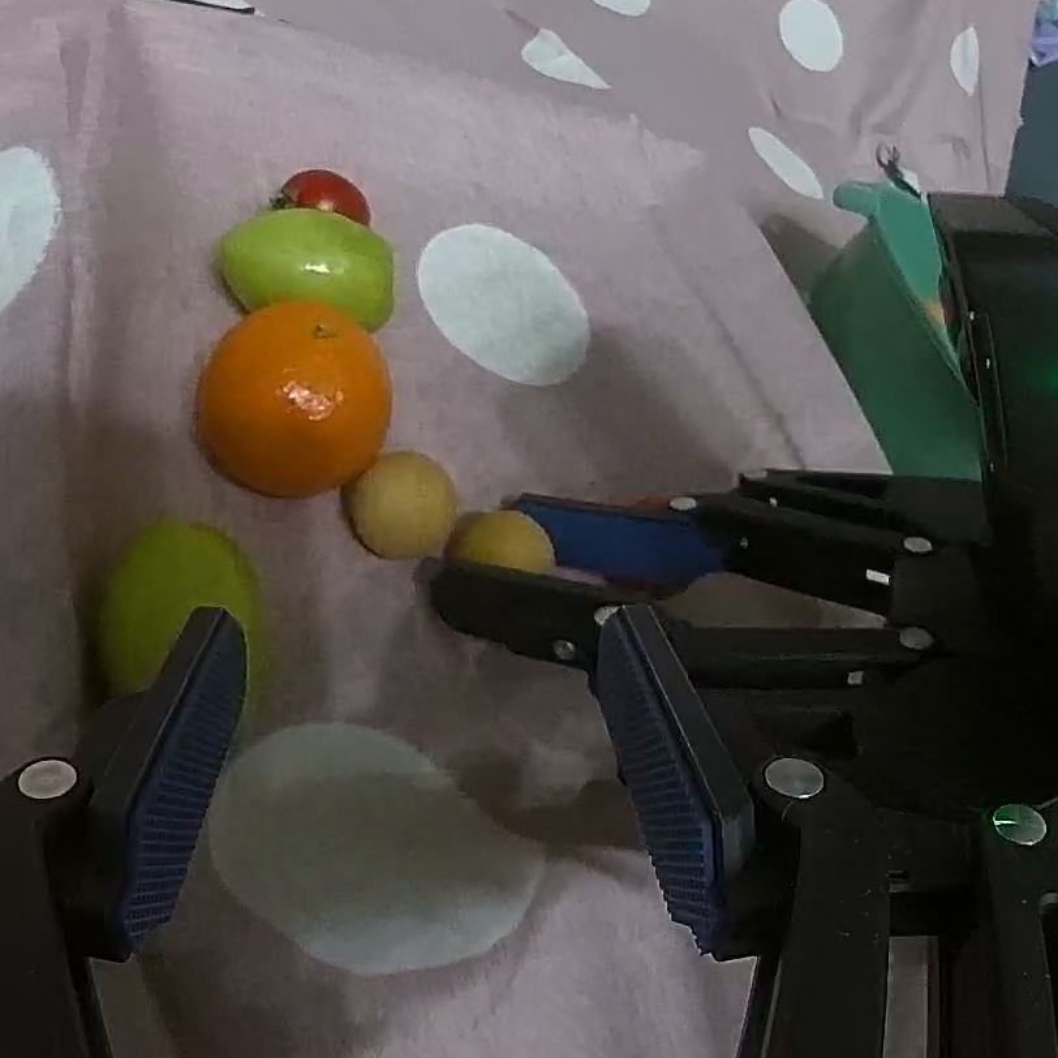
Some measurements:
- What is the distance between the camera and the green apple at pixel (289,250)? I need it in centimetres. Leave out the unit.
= 20.9
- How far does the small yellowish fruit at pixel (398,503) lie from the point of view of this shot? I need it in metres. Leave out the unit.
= 0.189
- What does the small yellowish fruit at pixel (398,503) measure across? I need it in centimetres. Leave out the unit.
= 2.7
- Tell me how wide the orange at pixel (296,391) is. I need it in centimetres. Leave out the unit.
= 4.5
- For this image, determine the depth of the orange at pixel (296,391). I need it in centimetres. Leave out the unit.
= 17.4
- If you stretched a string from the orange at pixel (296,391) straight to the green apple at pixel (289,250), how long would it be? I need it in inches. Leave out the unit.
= 2.1
